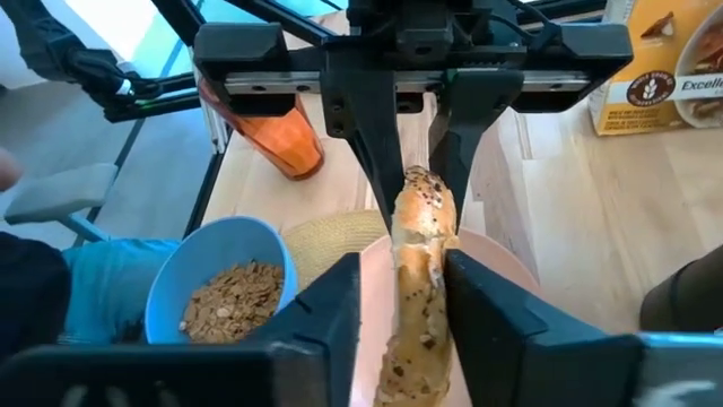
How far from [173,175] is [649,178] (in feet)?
6.28

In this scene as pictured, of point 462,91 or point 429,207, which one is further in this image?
point 462,91

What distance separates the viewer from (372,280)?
0.35 metres

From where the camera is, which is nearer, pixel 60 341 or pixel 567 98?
pixel 567 98

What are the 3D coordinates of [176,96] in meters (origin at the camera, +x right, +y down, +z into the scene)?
(-0.335, -0.188, 0.636)

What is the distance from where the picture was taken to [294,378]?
0.04 metres

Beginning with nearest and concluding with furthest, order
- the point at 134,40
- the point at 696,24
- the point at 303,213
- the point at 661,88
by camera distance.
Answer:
the point at 696,24, the point at 661,88, the point at 303,213, the point at 134,40

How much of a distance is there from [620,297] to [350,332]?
324 millimetres

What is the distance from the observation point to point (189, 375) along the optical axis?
0.04 meters

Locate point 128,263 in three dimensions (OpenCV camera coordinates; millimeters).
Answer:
(-478, 118, 724)

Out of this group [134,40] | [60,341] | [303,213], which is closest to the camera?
[303,213]

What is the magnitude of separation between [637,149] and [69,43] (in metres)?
0.79

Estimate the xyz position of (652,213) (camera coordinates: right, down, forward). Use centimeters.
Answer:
(26.3, 0.8, 33.8)

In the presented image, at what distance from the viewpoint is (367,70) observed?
147mm

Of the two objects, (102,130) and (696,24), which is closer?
(696,24)

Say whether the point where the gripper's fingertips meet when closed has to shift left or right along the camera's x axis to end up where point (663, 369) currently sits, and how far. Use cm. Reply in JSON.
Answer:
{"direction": "right", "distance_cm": 1.9}

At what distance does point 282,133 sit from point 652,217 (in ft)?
1.22

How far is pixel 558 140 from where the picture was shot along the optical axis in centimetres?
40.1

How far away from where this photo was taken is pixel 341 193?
44.8 centimetres

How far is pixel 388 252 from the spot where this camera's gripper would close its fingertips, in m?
0.25

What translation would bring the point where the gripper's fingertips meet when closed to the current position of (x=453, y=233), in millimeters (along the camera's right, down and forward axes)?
(16, -10, 5)

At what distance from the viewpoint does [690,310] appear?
0.23m

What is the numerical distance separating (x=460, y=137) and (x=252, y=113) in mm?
107

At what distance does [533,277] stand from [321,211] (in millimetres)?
243

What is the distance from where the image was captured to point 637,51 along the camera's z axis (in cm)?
31.2

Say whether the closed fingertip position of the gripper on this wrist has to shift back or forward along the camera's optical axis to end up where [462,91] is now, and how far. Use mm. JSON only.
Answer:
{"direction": "forward", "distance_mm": 40}

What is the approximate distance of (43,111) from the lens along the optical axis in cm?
253.8
